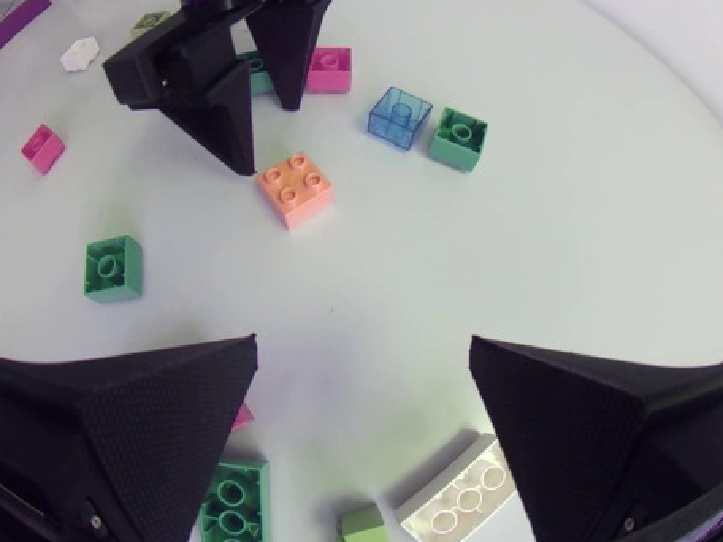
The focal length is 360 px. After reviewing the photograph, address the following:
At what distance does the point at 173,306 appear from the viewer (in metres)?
0.182

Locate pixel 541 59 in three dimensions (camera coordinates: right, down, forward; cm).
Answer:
(17.9, -20.9, 28.2)

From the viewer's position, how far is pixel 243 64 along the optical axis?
12.7 centimetres

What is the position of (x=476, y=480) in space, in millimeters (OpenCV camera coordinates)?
(53, 100, 143)

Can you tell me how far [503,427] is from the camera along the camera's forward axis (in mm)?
89

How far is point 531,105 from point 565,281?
154 mm

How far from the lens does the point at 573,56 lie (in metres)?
0.294

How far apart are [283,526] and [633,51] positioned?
642 mm

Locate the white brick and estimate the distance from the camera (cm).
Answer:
[460, 493], 14.1 cm

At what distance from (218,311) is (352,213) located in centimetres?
9.4

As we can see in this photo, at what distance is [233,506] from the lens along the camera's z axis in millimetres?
135

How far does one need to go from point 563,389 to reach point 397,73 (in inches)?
10.22

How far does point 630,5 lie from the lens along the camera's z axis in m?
0.320

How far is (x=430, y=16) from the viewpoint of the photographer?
288mm

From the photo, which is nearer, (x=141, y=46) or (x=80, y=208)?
(x=141, y=46)

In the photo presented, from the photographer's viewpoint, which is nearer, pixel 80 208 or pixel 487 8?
pixel 80 208

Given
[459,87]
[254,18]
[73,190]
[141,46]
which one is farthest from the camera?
[459,87]

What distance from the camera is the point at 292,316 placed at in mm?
186
